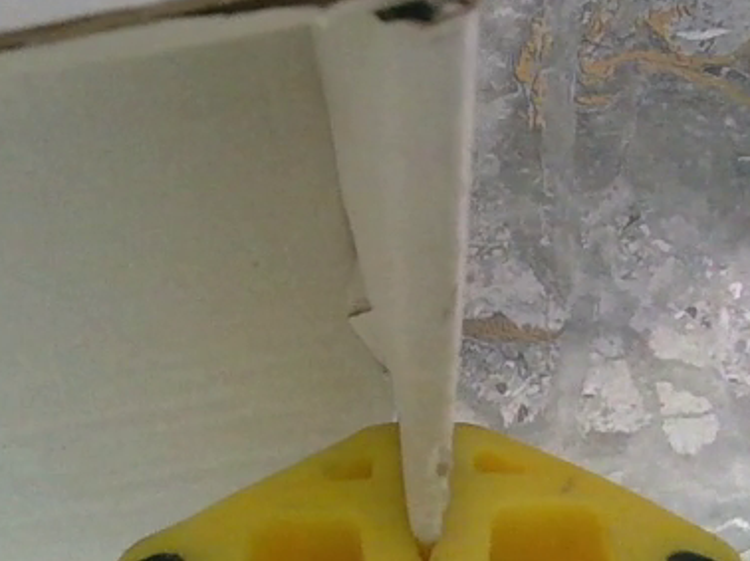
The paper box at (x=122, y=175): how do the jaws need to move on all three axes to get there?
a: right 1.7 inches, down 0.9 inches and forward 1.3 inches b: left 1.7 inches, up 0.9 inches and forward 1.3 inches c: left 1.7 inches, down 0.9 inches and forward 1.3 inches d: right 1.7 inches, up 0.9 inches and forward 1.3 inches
b
